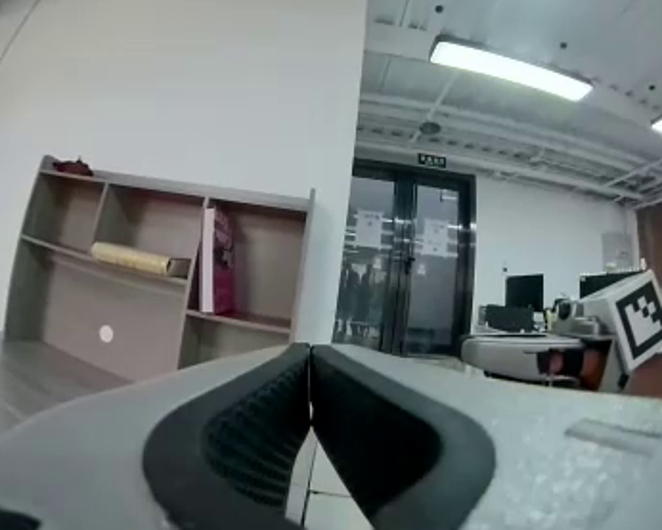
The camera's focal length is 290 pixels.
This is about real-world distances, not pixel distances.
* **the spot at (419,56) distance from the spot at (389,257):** 2040 mm
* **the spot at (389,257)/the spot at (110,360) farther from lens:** the spot at (389,257)
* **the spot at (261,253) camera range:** 758 mm
